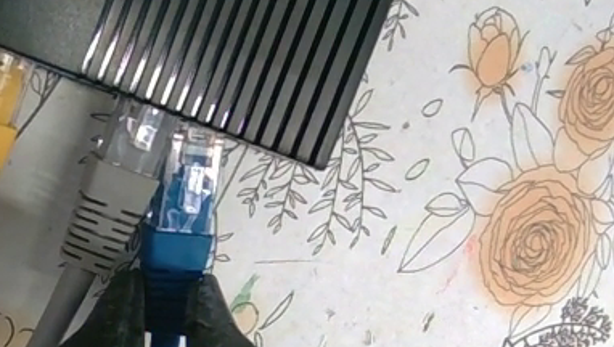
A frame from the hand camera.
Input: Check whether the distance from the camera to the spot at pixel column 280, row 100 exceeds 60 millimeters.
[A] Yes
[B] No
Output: A
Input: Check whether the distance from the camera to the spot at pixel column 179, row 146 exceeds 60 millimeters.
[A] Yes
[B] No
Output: A
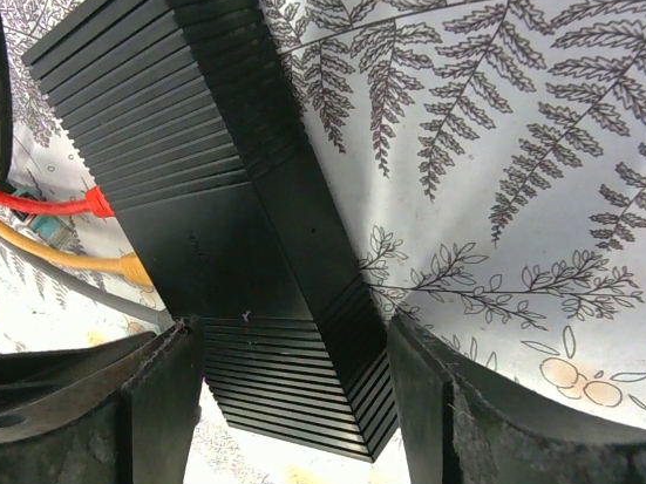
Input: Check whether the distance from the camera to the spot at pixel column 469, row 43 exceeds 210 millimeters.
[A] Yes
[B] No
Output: B
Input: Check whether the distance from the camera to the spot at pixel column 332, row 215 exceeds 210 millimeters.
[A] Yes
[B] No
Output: B
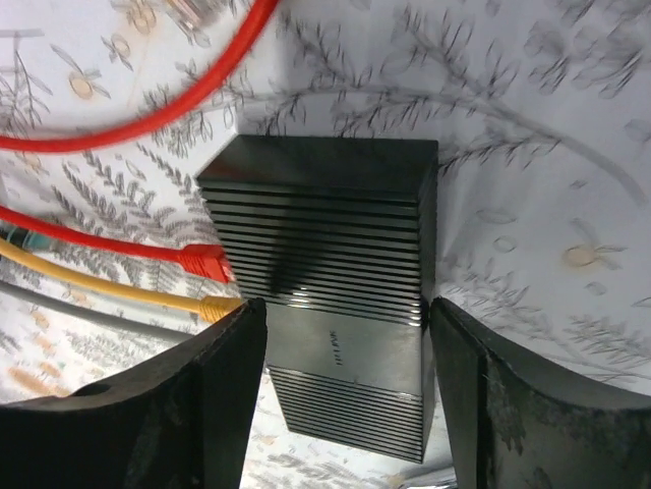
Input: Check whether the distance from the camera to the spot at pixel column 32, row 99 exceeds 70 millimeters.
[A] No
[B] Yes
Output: B
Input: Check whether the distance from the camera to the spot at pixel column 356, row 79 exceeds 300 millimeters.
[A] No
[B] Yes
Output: A
